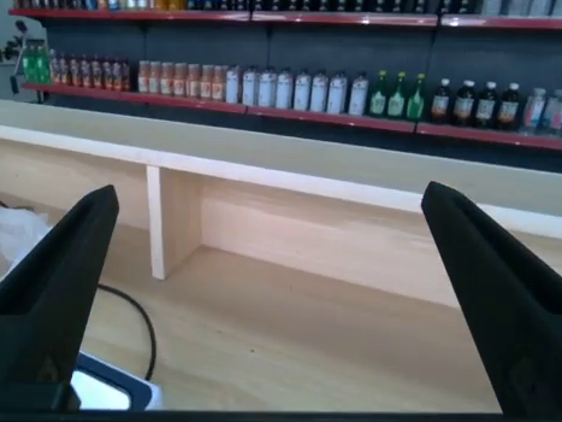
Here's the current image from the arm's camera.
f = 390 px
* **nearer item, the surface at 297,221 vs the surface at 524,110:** The surface at 297,221.
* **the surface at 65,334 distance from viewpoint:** 0.08 metres.
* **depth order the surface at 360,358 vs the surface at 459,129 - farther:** The surface at 459,129.
